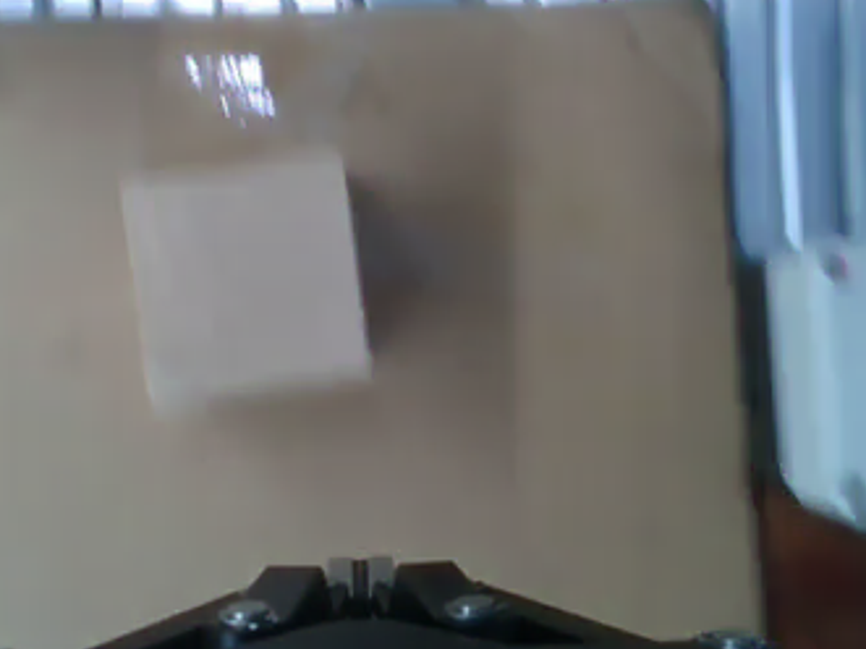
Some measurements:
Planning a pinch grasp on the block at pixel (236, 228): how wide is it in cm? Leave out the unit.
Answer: 5.7
